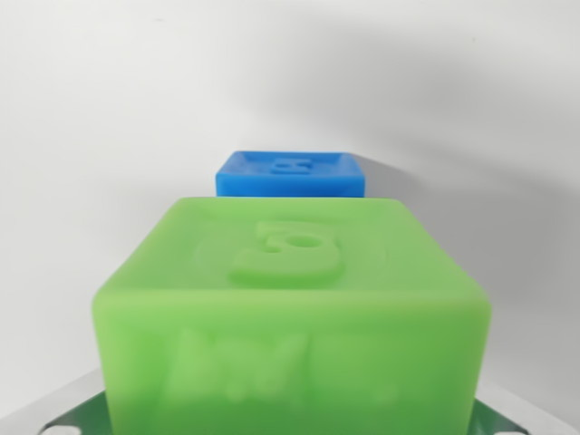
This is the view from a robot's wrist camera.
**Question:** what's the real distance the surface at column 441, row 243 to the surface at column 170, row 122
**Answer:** 13.7 centimeters

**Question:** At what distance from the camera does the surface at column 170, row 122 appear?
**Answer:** 20.5 centimeters

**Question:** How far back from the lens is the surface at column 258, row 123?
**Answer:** 20.4 centimeters

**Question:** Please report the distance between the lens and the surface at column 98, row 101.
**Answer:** 20.2 centimeters

